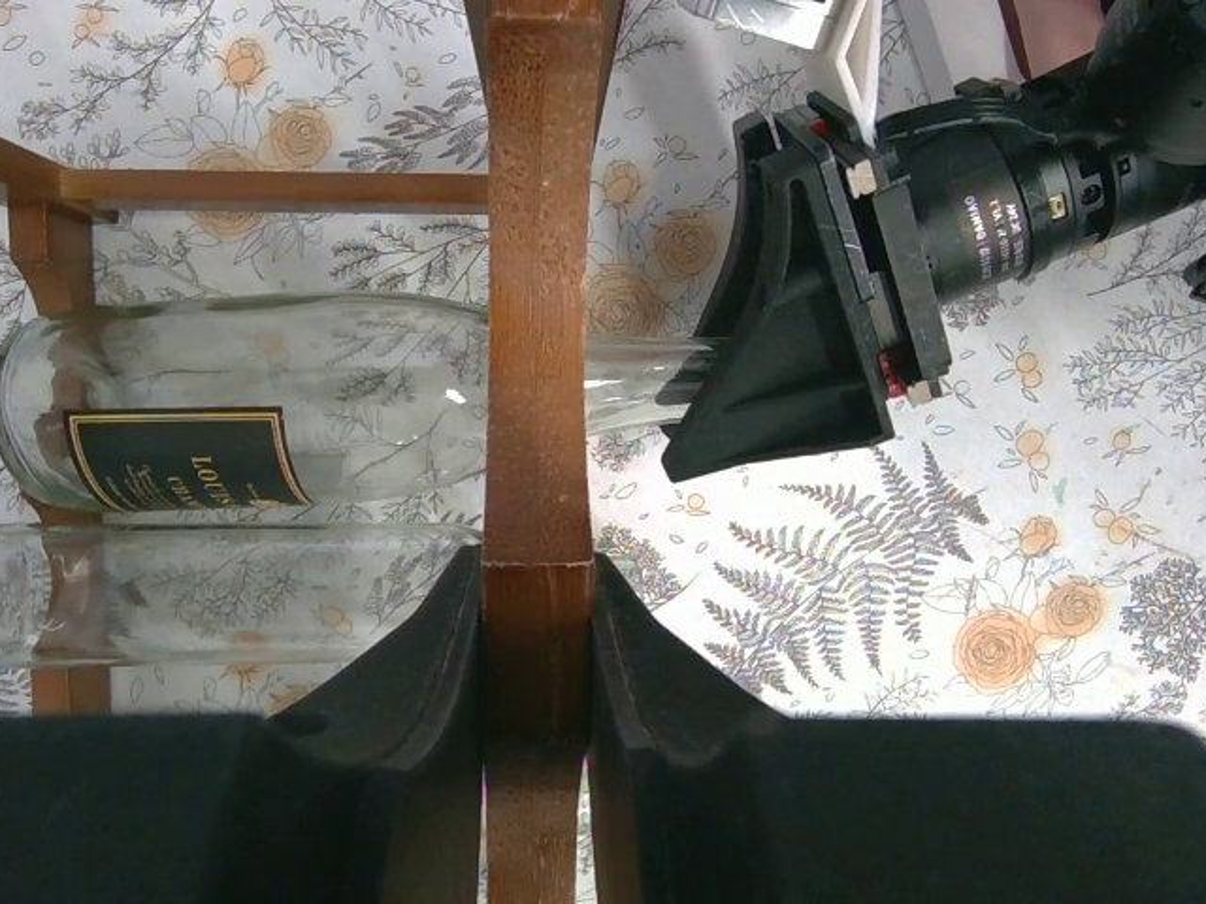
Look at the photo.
distance camera to the wine bottle at column 276, row 400 (centimeters) = 26.8
the dark label at column 164, row 460 real-world length (centimeters) = 7.0
